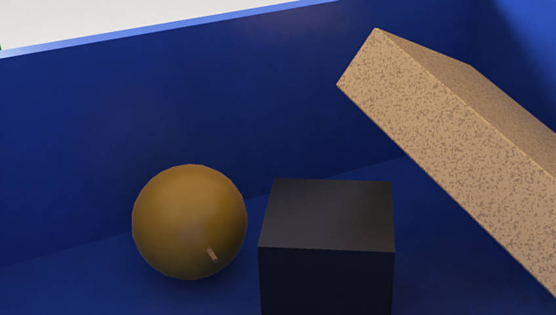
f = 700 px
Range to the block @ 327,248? It's 0.293 metres away.
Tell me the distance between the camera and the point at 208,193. It's about 0.342 metres away.
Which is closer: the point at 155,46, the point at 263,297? It's the point at 263,297.
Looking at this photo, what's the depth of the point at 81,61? Around 0.356 metres.
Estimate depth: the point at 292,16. I'd estimate 0.397 metres.
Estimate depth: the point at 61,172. It's roughly 0.377 metres from the lens.
